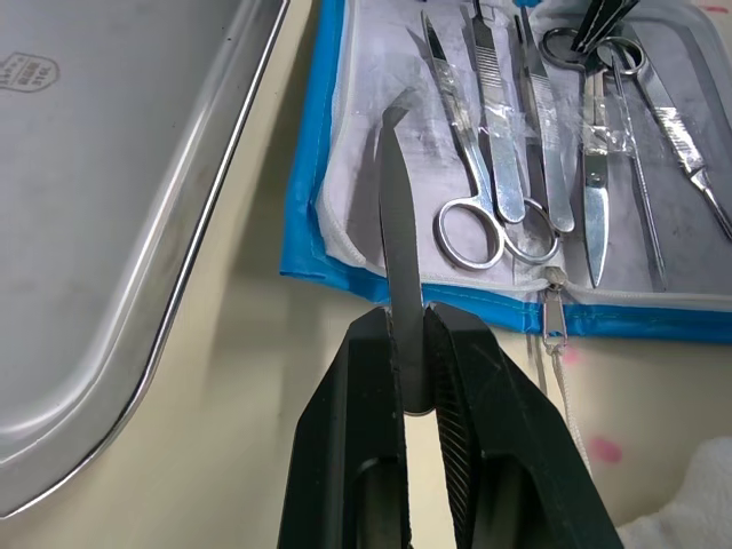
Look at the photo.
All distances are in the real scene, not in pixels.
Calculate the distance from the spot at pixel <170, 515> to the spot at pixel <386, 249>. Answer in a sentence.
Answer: The Euclidean distance from the spot at pixel <170, 515> to the spot at pixel <386, 249> measures 9.4 centimeters.
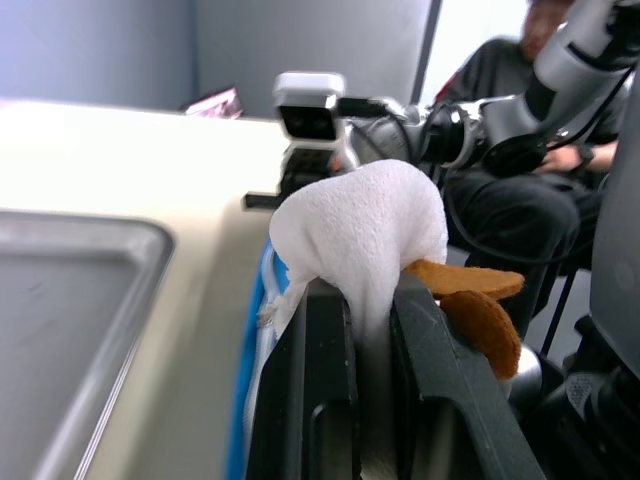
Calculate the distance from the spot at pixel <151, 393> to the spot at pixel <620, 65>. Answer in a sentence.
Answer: The Euclidean distance from the spot at pixel <151, 393> to the spot at pixel <620, 65> measures 40.0 centimeters.
